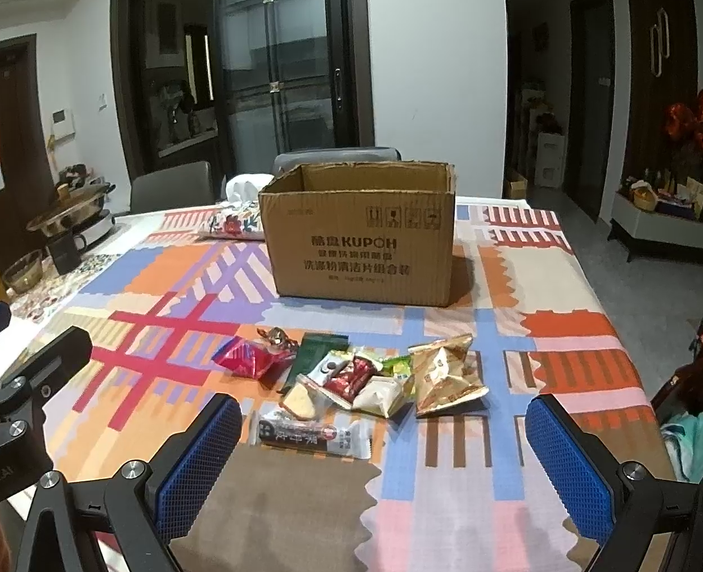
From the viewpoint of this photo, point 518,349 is 34.7 centimeters away.
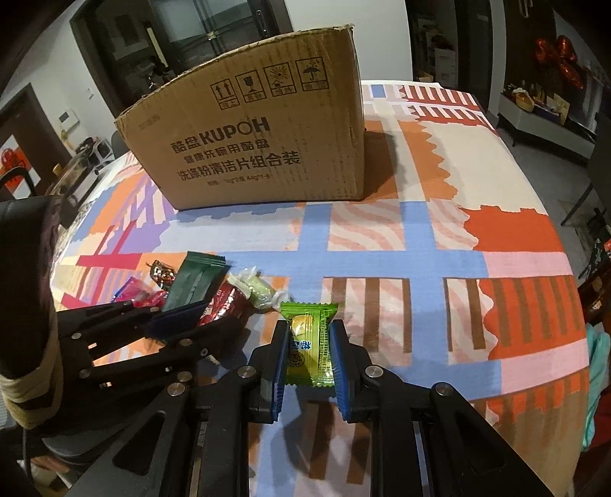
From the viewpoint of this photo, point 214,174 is 20.4 centimeters away.
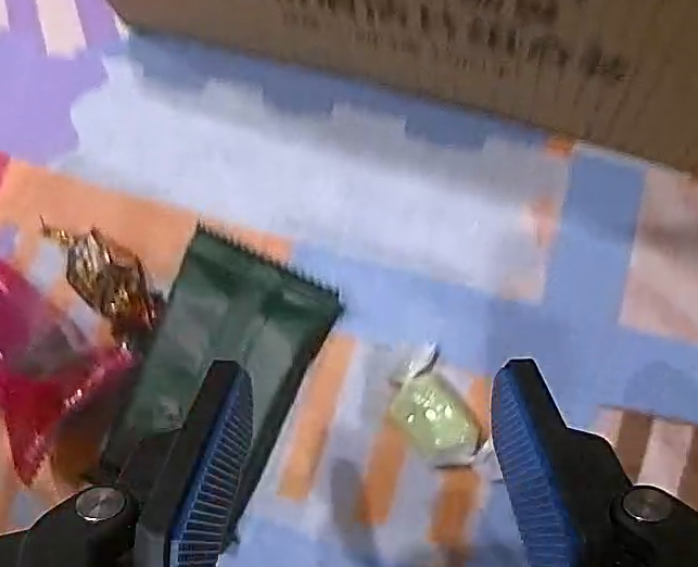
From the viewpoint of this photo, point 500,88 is 19.1 centimeters away.
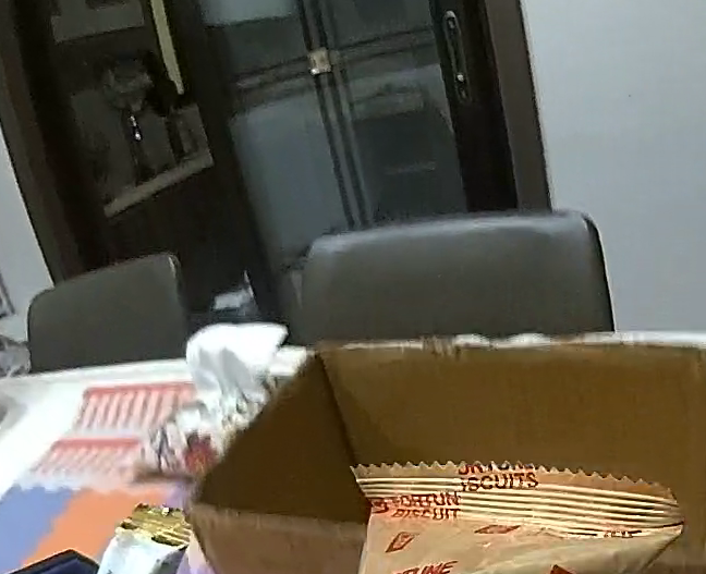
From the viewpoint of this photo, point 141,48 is 321.5 centimeters away.
